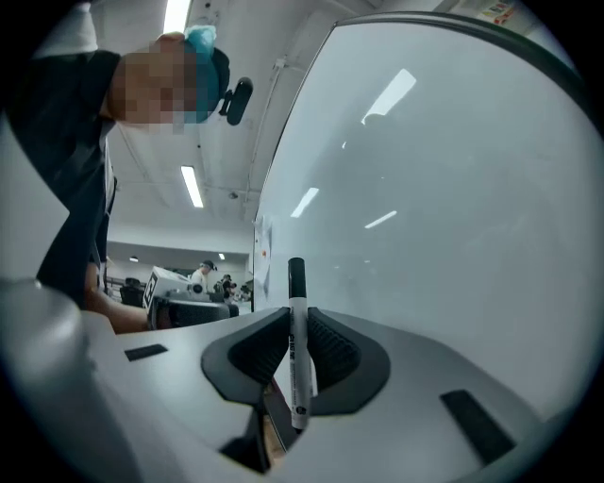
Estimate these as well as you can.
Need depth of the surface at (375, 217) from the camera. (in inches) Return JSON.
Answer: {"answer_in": 4.8}
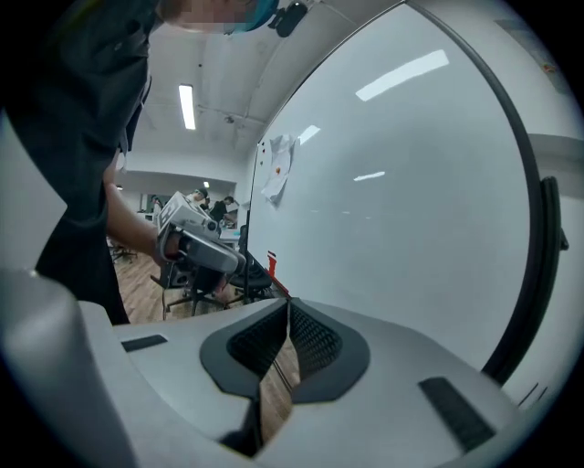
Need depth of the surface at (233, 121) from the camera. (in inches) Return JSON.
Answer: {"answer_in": 83.1}
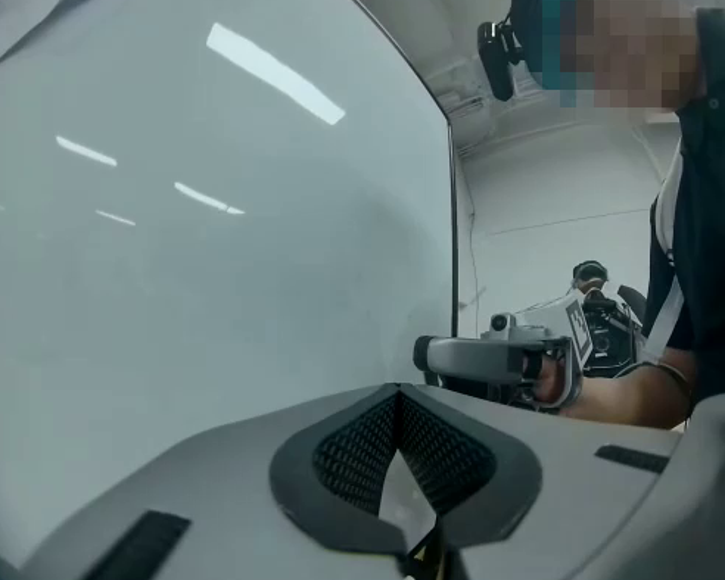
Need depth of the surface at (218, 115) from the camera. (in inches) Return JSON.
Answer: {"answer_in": 4.8}
